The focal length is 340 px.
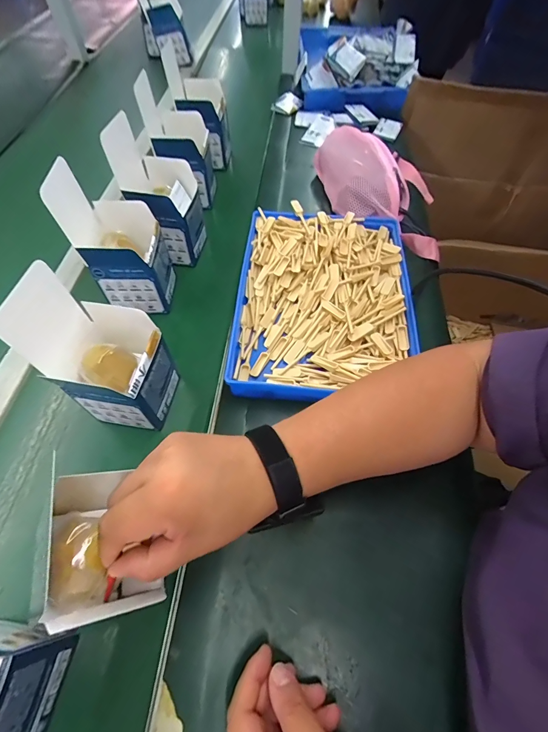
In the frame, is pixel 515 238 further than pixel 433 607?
Yes

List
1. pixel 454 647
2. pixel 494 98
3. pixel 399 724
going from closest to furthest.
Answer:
1. pixel 399 724
2. pixel 454 647
3. pixel 494 98

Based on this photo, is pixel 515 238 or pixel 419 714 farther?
pixel 515 238

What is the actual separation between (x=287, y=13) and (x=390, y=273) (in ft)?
2.385

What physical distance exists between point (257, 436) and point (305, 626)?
0.624 ft

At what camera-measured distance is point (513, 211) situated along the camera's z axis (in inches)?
38.41

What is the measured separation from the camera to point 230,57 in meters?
1.259

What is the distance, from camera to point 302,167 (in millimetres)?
679

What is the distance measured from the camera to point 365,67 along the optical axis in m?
0.723

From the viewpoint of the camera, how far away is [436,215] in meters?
1.048

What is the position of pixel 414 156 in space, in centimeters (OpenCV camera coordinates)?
(35.4, -52.4, 85.0)

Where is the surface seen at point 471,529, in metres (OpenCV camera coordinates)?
(0.204, 0.169, 0.349)

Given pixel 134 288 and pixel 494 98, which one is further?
pixel 494 98

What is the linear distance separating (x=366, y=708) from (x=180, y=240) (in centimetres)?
56.4

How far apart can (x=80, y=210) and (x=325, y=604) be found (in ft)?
1.667

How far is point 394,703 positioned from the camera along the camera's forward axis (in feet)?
0.925

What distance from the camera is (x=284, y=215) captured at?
0.539 m

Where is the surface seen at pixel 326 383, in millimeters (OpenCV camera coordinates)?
(64, 22, 416)

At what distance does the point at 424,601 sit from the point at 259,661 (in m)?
0.169

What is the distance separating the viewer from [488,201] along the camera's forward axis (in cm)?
93.7

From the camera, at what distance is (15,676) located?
23.4 cm

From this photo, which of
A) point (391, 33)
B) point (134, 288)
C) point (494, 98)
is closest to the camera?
point (134, 288)

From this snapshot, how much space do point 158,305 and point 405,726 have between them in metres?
0.510
